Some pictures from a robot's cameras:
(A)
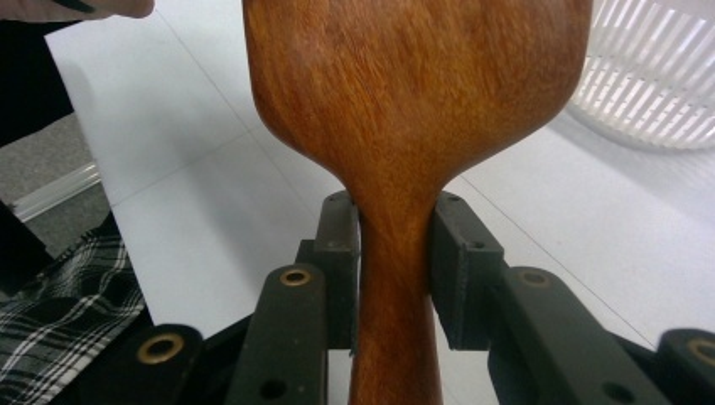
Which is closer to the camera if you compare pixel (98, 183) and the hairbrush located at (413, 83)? the hairbrush located at (413, 83)
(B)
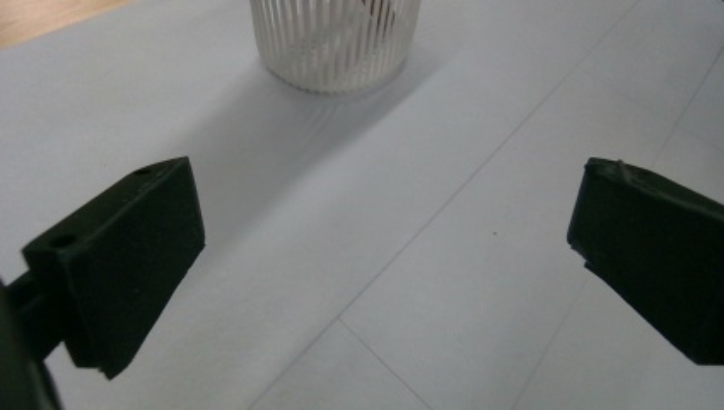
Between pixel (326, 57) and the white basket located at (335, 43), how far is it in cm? 1.1 centimeters
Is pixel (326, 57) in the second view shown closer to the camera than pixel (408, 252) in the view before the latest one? nope
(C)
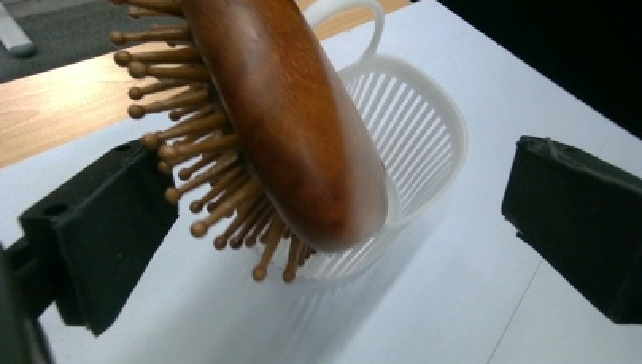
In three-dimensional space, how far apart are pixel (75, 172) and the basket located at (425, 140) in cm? 23.4 centimeters
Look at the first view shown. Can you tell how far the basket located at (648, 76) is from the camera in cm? 20.4 centimeters
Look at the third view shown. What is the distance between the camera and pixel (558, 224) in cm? 7.7 centimeters
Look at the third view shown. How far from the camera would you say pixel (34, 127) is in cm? 25.1 centimeters
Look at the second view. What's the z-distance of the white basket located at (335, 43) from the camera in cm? 23.8 centimeters
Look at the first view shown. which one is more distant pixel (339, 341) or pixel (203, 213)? pixel (203, 213)
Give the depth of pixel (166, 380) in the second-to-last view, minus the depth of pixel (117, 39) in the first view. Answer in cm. -18.3 centimeters
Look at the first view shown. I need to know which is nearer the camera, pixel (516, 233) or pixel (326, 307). pixel (326, 307)
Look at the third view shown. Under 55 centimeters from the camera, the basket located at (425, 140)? yep
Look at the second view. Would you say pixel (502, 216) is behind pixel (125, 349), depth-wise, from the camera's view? yep
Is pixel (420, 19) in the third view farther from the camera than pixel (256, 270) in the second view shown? yep
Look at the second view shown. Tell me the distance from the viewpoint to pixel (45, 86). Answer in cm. 24.9 centimeters
